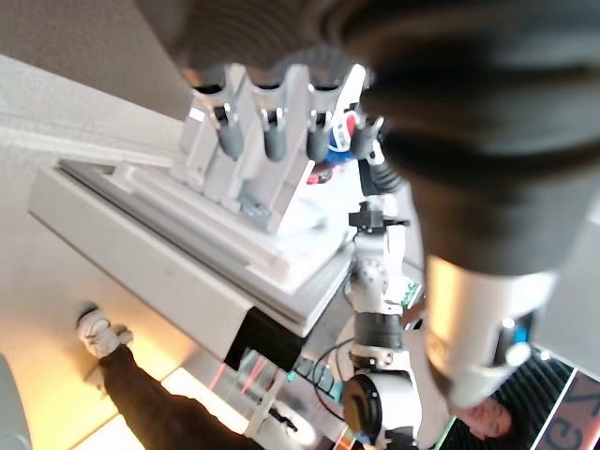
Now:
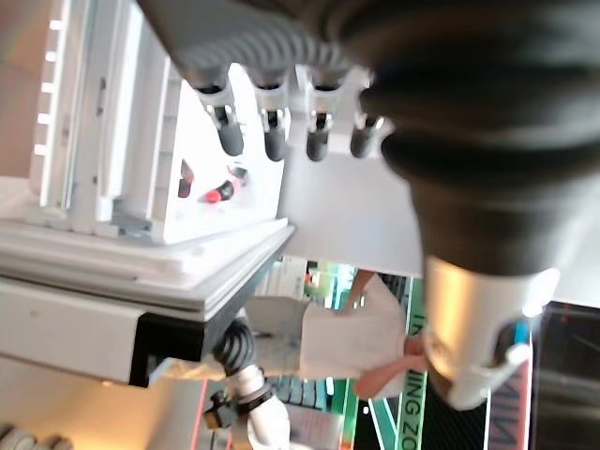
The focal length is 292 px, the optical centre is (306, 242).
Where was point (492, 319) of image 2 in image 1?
on the gripper
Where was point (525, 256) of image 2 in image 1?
on the gripper
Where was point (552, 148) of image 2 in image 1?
on the gripper
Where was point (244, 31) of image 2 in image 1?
moved
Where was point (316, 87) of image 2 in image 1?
on the gripper
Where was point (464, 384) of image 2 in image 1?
on the gripper
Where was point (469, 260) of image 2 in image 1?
on the gripper
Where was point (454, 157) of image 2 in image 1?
on the gripper
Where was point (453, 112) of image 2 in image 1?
on the gripper
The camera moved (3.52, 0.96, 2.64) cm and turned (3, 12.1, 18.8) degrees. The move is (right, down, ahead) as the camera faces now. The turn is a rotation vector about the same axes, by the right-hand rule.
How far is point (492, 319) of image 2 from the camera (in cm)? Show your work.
In image 1: it moves with the camera, so can't triangulate
Depth ≈ 7.9 cm
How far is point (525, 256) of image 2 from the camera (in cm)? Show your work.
In image 1: it moves with the camera, so can't triangulate
Depth ≈ 6.5 cm
